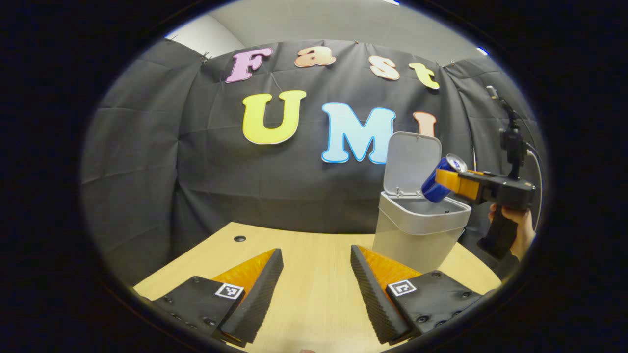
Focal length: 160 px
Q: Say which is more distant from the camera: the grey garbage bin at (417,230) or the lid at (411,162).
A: the lid
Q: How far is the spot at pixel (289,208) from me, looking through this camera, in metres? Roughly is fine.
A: Approximately 0.71 metres.
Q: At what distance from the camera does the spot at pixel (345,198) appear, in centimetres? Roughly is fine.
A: Depth: 70 centimetres.
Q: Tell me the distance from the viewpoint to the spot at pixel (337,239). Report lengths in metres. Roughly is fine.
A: Depth: 0.65 metres.
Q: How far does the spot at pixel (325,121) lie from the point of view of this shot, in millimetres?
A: 647 millimetres from the camera.
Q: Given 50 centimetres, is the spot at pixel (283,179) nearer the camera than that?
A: No.
